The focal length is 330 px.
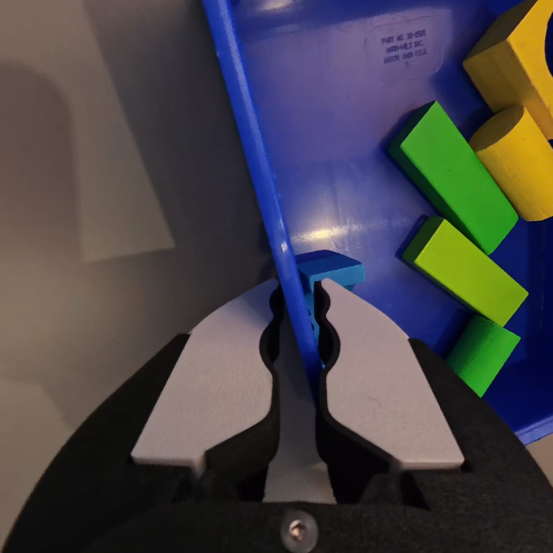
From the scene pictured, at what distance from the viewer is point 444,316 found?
0.214 meters

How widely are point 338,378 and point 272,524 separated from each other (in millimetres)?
37

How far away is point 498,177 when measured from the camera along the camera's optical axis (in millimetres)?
179

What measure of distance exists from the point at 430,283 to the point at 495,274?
1.58 inches

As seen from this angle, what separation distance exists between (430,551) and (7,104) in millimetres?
203

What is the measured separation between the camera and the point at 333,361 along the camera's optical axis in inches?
3.37

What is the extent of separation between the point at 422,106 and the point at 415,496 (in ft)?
0.605

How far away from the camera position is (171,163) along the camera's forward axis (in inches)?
6.58

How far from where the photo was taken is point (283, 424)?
0.212 metres

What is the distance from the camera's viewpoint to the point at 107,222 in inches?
6.59

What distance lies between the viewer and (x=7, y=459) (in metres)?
0.183

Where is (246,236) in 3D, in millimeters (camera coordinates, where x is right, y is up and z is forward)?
(-15, 20, 181)

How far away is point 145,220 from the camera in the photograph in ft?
0.559

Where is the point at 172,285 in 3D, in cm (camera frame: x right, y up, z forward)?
(-5.4, -0.7, 17.9)

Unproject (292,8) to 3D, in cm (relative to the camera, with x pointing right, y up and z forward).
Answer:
(0.9, 12.1, 16.2)

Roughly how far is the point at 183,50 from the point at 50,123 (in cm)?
6.6

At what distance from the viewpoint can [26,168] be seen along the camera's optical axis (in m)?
0.157
